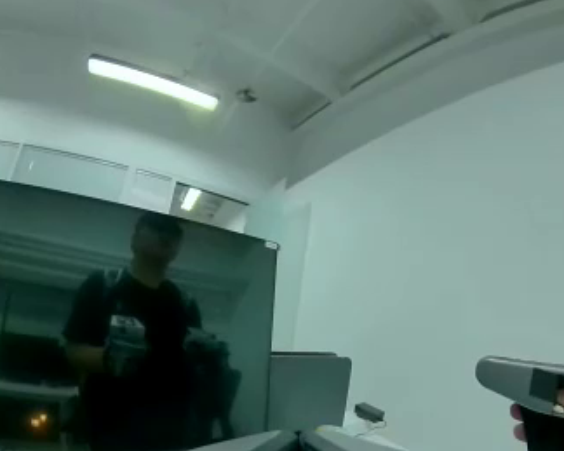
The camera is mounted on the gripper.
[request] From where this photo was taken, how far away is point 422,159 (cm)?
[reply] 182.3 centimetres
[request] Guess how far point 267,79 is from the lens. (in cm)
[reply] 352.8 centimetres
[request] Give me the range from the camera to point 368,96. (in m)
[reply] 3.148 metres
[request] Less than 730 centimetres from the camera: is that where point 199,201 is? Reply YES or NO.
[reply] YES
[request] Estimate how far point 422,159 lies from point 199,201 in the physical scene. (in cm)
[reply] 267.4 centimetres
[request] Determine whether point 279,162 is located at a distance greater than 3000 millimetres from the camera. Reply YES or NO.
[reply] YES
